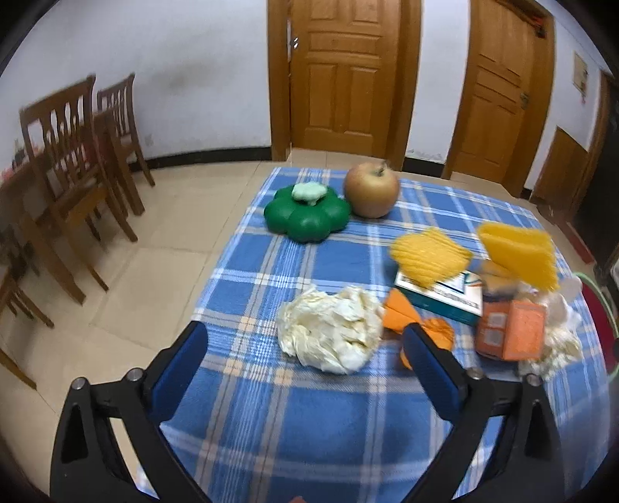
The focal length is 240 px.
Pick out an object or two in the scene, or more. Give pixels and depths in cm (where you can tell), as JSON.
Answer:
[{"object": "green toy pumpkin", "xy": [305, 213], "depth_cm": 24.2}, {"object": "blue plaid tablecloth", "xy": [310, 426], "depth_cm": 12.5}, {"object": "teal box", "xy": [441, 293], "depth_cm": 17.8}, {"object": "crumpled white paper ball", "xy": [329, 332], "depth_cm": 13.4}, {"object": "apple", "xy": [371, 189], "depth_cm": 24.6}, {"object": "orange carton", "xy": [510, 332]}]

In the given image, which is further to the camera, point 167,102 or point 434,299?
point 167,102

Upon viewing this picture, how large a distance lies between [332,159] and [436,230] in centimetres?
167.2

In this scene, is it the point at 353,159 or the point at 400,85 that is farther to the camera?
the point at 353,159

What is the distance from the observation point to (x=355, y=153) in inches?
70.89

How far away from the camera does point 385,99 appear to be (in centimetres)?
142.4

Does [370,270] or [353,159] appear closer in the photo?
[370,270]

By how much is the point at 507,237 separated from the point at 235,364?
236 mm

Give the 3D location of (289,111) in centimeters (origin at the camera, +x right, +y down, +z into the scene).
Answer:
(-13.5, -115.2, 164.4)

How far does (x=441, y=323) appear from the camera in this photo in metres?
0.158

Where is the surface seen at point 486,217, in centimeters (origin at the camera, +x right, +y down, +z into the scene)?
(28.8, -6.2, 29.9)

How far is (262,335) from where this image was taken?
0.571 feet

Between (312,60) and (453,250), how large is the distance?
1824 mm

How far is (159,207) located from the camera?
1.309 meters

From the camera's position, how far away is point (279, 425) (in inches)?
4.90

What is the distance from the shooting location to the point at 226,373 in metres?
0.149

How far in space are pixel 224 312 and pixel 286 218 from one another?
11.4 centimetres

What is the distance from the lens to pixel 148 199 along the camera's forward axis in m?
1.396
